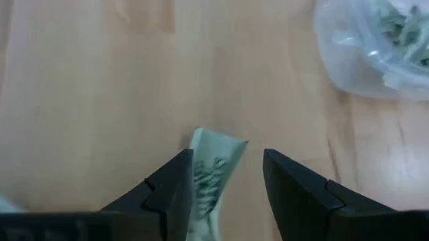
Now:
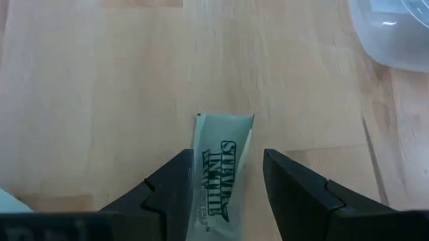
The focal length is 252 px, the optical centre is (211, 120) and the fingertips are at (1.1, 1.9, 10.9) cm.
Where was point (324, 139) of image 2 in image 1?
[295, 152]
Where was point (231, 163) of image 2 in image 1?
[219, 177]
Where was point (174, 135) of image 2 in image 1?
[168, 148]
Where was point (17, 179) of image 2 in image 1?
[17, 185]
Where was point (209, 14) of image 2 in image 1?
[199, 40]
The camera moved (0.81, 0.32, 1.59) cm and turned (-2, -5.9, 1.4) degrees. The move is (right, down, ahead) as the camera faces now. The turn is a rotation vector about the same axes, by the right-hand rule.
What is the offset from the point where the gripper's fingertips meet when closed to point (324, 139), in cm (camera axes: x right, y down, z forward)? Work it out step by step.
Same point in image 1: (295, 152)
Lens distortion: small
With the camera's turn undone = (295, 152) rotated by (2, 5.9, -1.4) degrees = (325, 142)
Disparity in y = 142 - 139 = 3 px, too small to triangulate
Depth by eye ≈ 12.2 cm
Right of the camera = (x - centre x) · depth / focal length = (324 - 211) · 12.2 / 252 = 5.5 cm
Down from the camera = (y - centre y) · depth / focal length = (139 - 120) · 12.2 / 252 = 0.9 cm
From the fingertips = (right, down, depth) - fingertips = (5.5, 0.9, 12.2) - (1.1, 1.9, 10.9) = (4.4, -1.0, 1.3) cm
Between the fingers? no
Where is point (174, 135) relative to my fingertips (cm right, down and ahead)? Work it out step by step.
Same point in image 1: (168, 148)
Lens distortion: small
With the camera's turn undone = (168, 148) rotated by (2, 5.9, -1.4) degrees = (195, 140)
Disparity in x = 195 - 174 = 21 px
Pixels from centre = 195 - 211 = -16 px
Depth = (focal length · move right - pixels from centre · move ahead) / disparity = (252 · 0.81 - (-16) · 1.59) / 21 = (204.12 - (-25.44)) / 21 = 229.56 / 21 = 10.9 cm
Right of the camera = (x - centre x) · depth / focal length = (174 - 211) · 10.9 / 252 = -1.6 cm
Down from the camera = (y - centre y) · depth / focal length = (135 - 120) · 10.9 / 252 = 0.6 cm
From the fingertips = (right, down, depth) - fingertips = (-1.6, 0.6, 10.9) - (1.1, 1.9, 10.9) = (-2.7, -1.3, 0.0) cm
Between the fingers? maybe
